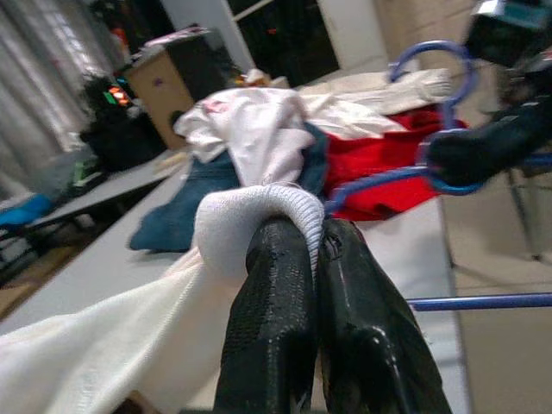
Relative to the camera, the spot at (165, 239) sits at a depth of 51 centimeters.
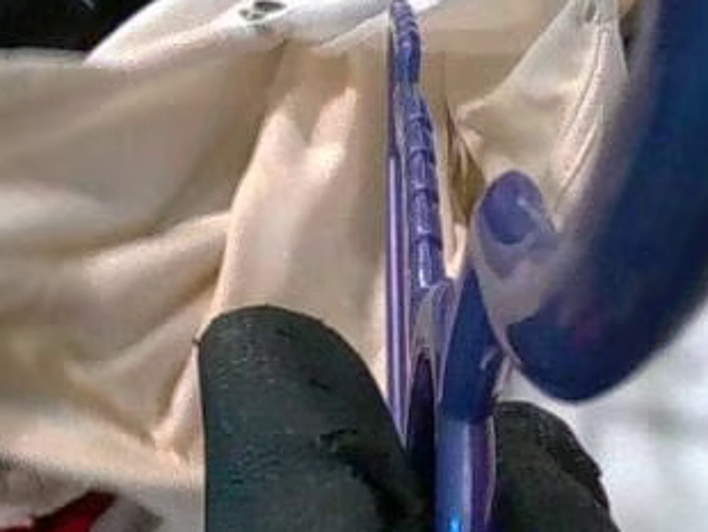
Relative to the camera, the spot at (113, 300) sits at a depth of 23 centimeters.
